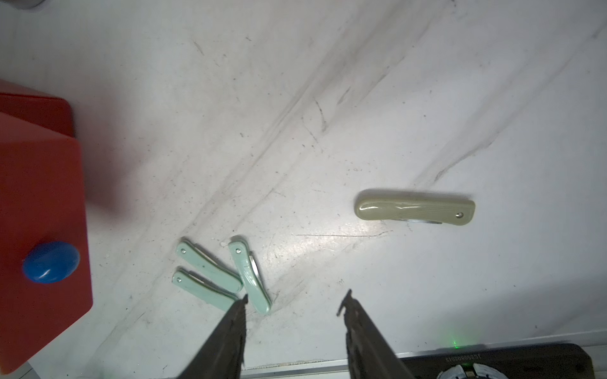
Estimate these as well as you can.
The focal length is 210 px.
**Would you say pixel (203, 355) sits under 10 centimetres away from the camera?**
yes

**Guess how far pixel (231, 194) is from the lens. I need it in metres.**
Pixel (231, 194) sits about 0.242 metres away.

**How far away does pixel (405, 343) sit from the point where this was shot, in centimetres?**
About 25.1 centimetres.

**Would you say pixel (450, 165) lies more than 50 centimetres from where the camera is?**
no

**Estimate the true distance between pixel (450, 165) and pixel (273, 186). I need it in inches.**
About 6.6 inches, straight-line.

